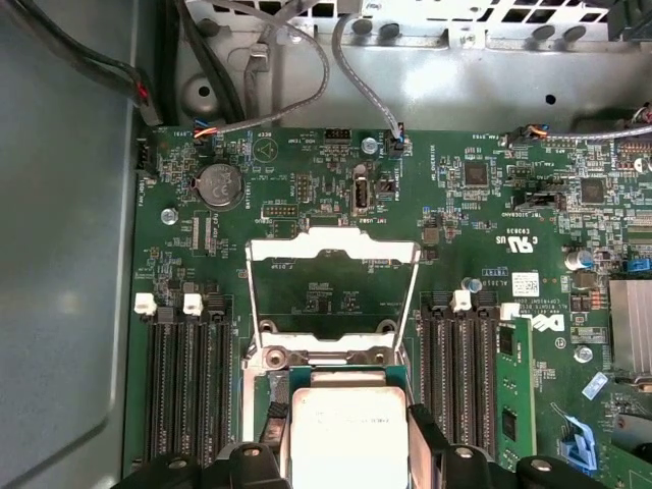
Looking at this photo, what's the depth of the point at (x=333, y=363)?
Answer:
180 mm
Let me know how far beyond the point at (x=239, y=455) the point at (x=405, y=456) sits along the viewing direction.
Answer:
43 mm
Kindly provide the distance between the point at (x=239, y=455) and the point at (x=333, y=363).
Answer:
82 mm
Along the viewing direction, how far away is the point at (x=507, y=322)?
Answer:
172 mm
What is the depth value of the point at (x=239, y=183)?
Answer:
186 mm
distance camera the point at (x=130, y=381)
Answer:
180 mm
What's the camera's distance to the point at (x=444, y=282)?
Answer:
190 mm
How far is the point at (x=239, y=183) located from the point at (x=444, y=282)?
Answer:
106 mm
